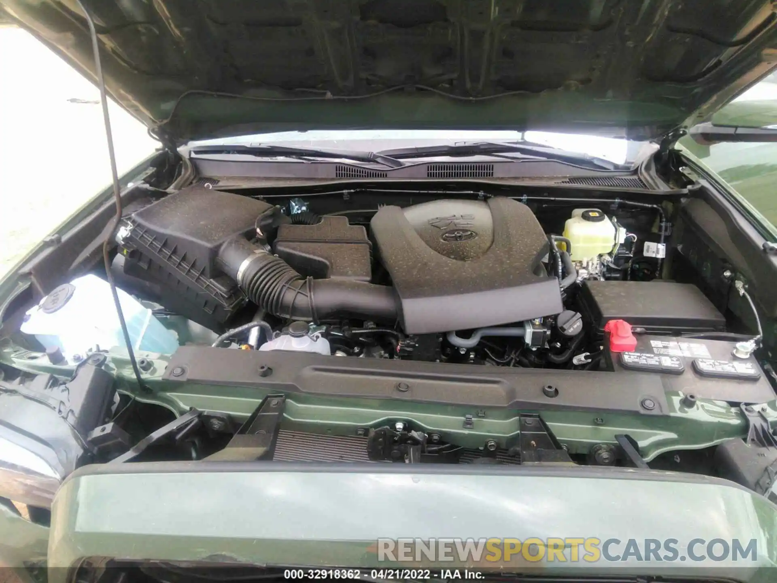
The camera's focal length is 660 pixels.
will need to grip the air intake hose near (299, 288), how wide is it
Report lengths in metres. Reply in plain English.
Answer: Best guess: 0.09 m.
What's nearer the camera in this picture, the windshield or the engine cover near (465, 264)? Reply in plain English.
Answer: The engine cover, by the look of it.
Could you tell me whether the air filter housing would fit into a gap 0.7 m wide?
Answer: yes
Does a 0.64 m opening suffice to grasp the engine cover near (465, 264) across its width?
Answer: yes
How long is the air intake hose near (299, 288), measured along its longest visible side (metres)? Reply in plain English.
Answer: Approximately 0.40 m.
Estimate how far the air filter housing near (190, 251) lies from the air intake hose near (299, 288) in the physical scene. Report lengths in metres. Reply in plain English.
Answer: roughly 0.30 m
